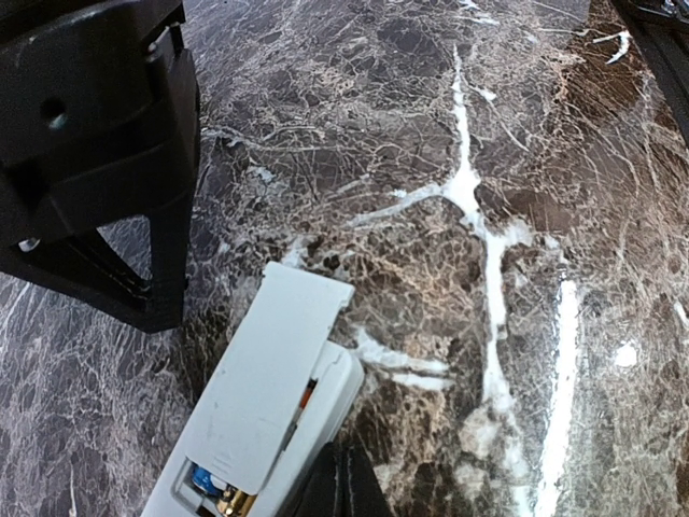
I need to know which of the spot at pixel (270, 125) and the blue battery at (201, 478) is farther from the camera. Return JSON.
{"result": "spot at pixel (270, 125)"}
What's farther from the viewpoint: the table at (517, 162) or the remote at (336, 393)? Return JSON.
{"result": "table"}
Estimate the distance from the camera to the spot at pixel (140, 299). (Unit: m) Round it. Return JSON.
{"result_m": 0.11}
From where the camera stands, is the spot at pixel (422, 302) or the spot at pixel (439, 473) closer? Return JSON.
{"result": "spot at pixel (439, 473)"}
Which would the camera see as farther away: the spot at pixel (192, 366) or the spot at pixel (455, 372)? Return JSON.
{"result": "spot at pixel (192, 366)"}
Find the distance between the spot at pixel (448, 428) and the camera. (Unit: m) Round it. Return JSON.
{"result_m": 0.09}
how far is the remote at (336, 393) from the spot at pixel (448, 428) in real life
(Unit: m) Round it. Return JSON.
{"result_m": 0.04}
